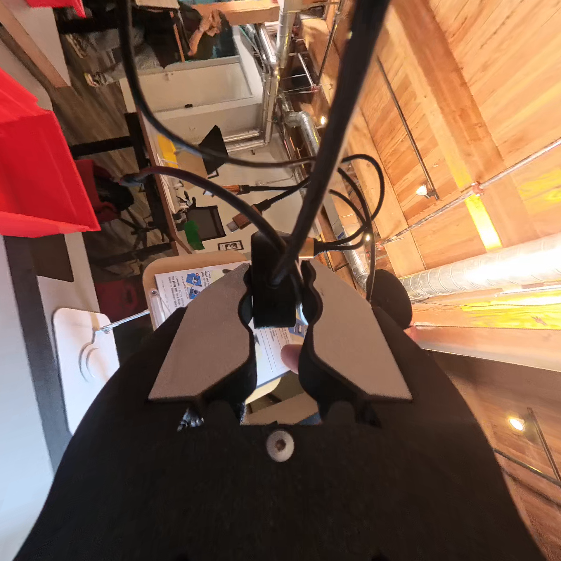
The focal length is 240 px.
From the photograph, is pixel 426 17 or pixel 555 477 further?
pixel 555 477

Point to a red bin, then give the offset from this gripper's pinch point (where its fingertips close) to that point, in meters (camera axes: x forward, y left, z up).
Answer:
(39, 170), offset (0.263, 0.417, 0.183)

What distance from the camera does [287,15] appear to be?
10.513ft

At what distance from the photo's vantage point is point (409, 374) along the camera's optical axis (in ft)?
0.223

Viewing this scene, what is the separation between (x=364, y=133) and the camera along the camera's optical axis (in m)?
3.398

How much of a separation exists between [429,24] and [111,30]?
121.99 inches

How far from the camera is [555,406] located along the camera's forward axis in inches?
86.00

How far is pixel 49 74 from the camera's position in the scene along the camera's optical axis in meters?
0.569

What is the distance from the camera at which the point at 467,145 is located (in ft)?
6.585

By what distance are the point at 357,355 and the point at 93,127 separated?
377.3 cm

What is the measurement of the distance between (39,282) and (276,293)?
50.0 cm

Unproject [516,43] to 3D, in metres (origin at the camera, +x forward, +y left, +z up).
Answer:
(1.744, -1.746, 1.752)

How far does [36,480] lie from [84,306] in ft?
0.977

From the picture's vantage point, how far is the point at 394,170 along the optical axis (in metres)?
3.195

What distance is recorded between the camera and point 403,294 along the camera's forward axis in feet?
4.455

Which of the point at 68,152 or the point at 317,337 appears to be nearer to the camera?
the point at 317,337

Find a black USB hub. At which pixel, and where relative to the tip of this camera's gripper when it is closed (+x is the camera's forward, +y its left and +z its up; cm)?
[273,300], offset (-2.7, 0.3, -1.8)

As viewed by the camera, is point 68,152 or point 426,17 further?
point 426,17

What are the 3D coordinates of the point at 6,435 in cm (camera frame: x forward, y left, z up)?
(28.7, 33.3, -18.9)
